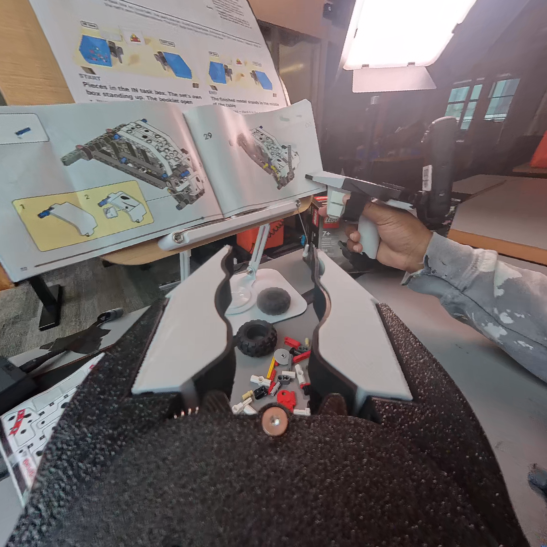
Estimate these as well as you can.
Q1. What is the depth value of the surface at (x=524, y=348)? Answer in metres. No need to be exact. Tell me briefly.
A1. Looking through the camera, the surface at (x=524, y=348) is about 0.25 m away.

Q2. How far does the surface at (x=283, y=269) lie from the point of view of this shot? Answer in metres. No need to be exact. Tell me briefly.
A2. Along the camera's viewing axis, the surface at (x=283, y=269) is 0.51 m out.

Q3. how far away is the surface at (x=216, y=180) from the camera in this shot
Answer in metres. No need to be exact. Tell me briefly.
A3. In camera coordinates, the surface at (x=216, y=180) has a depth of 0.28 m.

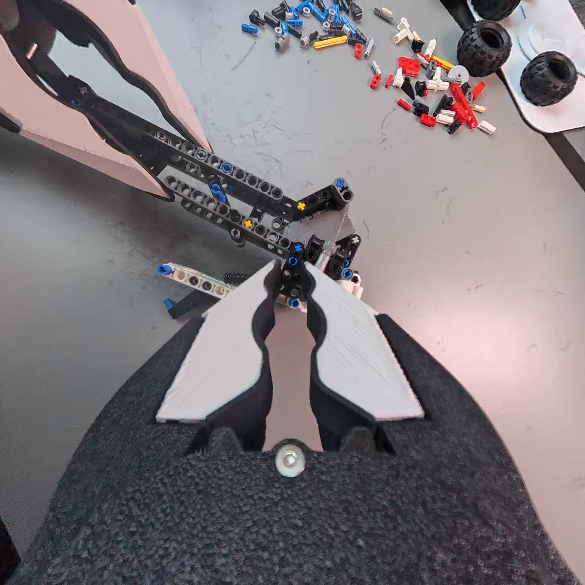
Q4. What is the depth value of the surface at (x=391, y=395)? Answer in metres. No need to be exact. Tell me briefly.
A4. Looking through the camera, the surface at (x=391, y=395) is about 0.07 m away.

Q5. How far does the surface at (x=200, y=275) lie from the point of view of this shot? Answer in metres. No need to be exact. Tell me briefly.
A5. Along the camera's viewing axis, the surface at (x=200, y=275) is 0.15 m out.

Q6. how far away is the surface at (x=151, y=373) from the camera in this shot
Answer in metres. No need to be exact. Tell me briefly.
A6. In camera coordinates, the surface at (x=151, y=373) has a depth of 0.07 m.

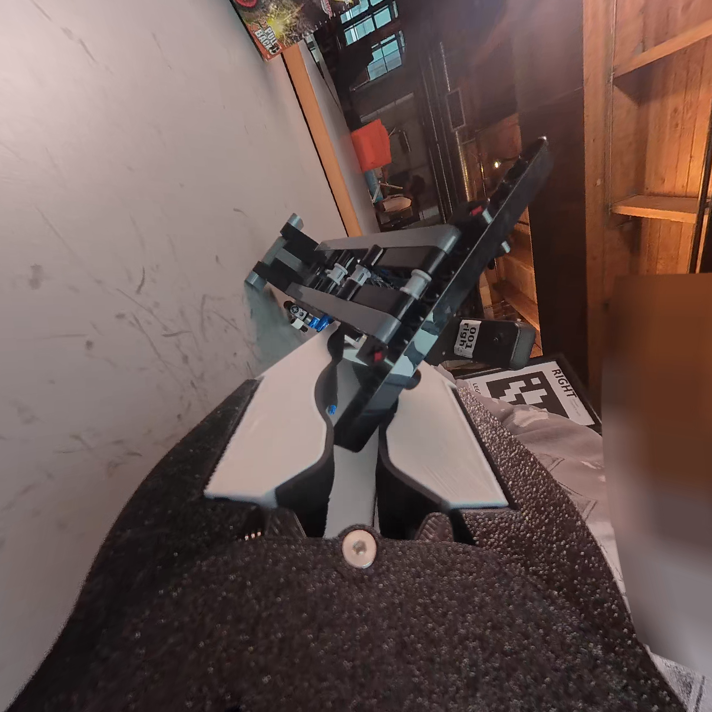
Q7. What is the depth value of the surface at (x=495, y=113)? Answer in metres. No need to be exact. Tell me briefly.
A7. Looking through the camera, the surface at (x=495, y=113) is about 4.28 m away.

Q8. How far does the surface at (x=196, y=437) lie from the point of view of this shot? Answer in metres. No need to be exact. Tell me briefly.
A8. Along the camera's viewing axis, the surface at (x=196, y=437) is 0.08 m out.

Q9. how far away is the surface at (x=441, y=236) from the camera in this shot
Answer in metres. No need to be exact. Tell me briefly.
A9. In camera coordinates, the surface at (x=441, y=236) has a depth of 0.09 m.

